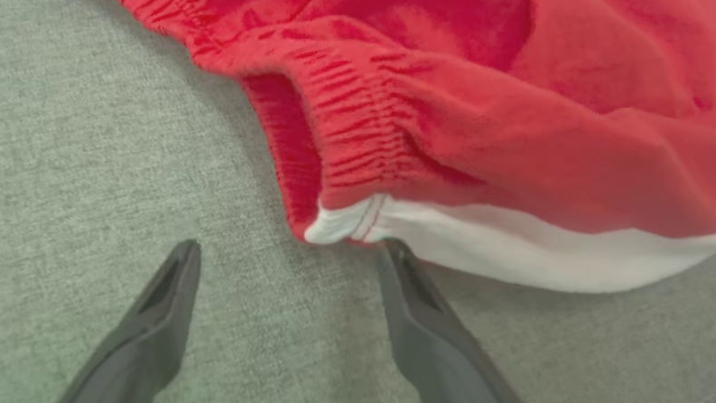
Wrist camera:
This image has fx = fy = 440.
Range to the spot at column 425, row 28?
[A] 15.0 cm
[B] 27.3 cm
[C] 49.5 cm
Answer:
[A] 15.0 cm
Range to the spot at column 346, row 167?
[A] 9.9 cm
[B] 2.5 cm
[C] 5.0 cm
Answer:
[A] 9.9 cm
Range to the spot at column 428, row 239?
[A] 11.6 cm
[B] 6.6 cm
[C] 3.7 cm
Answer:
[A] 11.6 cm
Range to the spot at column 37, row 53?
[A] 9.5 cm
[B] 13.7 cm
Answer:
[B] 13.7 cm
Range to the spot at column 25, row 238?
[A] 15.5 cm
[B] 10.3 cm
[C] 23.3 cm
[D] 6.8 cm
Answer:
[B] 10.3 cm
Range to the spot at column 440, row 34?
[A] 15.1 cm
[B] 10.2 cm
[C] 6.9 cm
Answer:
[A] 15.1 cm
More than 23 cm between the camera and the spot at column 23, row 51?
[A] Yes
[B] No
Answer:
[B] No
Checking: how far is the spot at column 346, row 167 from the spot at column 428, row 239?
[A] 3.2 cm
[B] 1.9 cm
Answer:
[A] 3.2 cm
